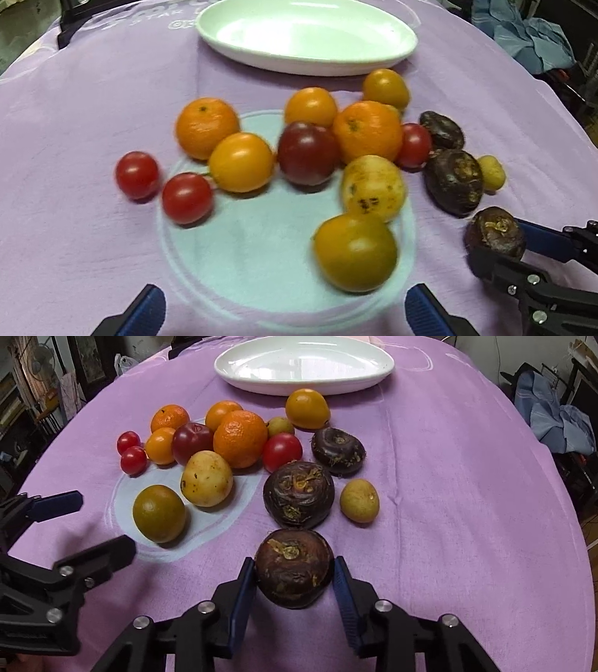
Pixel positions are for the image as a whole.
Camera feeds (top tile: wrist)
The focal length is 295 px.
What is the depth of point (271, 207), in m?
0.173
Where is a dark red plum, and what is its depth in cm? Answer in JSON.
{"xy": [306, 152], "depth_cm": 16.1}
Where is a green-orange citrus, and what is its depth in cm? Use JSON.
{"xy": [354, 252], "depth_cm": 12.4}
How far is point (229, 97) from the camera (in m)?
0.236
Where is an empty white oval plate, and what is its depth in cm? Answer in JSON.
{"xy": [309, 66], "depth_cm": 22.4}
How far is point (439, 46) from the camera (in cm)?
32.6
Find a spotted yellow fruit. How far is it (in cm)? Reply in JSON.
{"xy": [373, 188], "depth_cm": 14.8}
